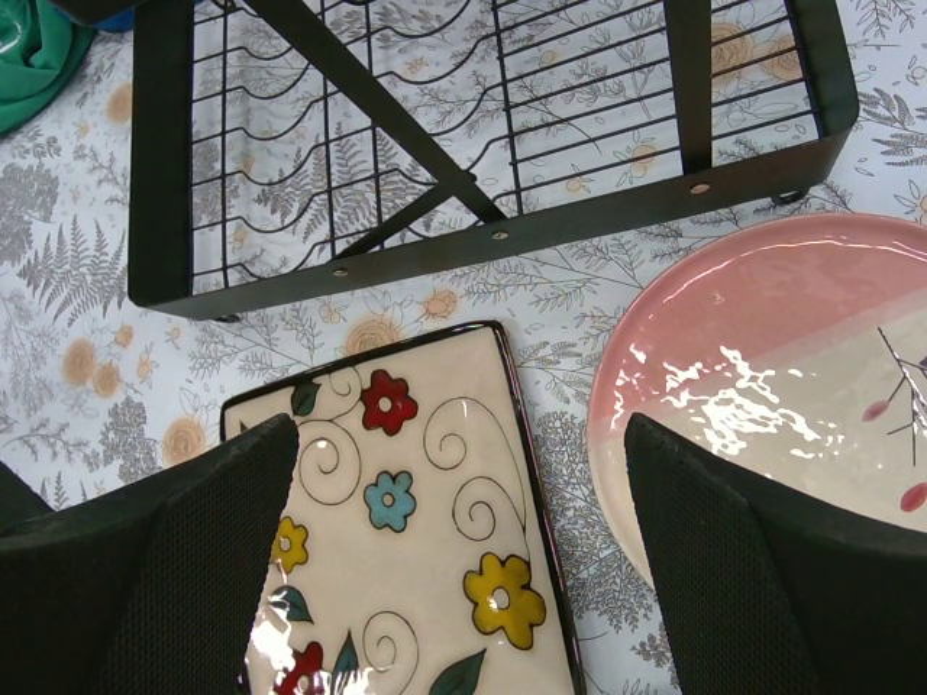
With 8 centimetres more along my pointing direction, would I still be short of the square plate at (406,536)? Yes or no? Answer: no
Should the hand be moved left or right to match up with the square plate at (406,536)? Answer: left
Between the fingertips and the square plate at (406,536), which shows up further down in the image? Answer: the square plate at (406,536)
